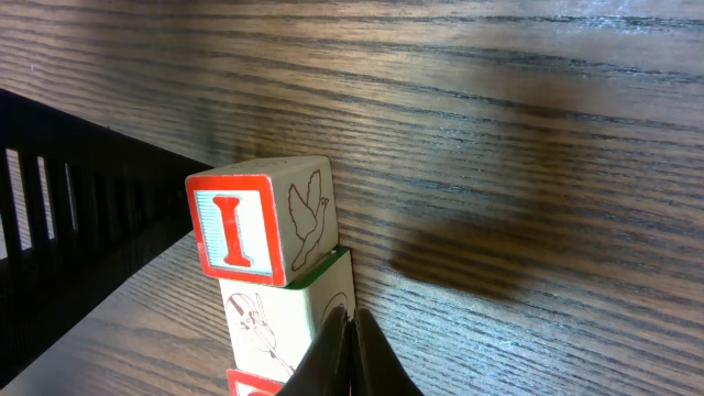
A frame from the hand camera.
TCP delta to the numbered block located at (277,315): Left 1.9 cm, then up 0.2 cm, then forward 0.2 cm.
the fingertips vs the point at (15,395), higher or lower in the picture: Higher.
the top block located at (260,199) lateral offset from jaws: Left 2.2 cm.
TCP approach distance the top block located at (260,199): 0.8 cm.
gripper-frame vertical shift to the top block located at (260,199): Up 3.4 cm.
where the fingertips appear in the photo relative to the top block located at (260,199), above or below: Below.
